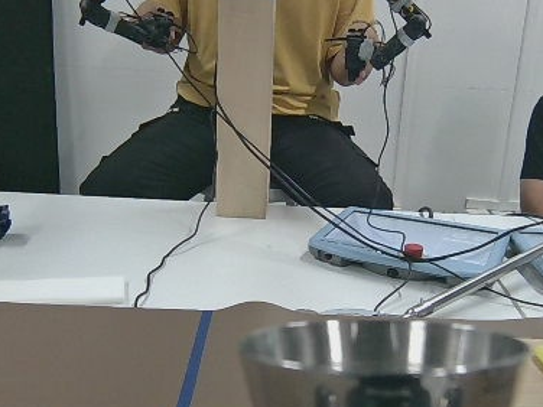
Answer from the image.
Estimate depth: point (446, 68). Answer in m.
Roughly 2.463m.
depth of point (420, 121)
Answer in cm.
Roughly 252.5cm.
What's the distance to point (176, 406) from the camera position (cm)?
Roughly 50.1cm.
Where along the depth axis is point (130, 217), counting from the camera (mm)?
Roughly 1239mm.
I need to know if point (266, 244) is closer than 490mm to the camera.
No.
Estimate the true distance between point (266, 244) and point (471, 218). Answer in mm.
Roughly 426mm.
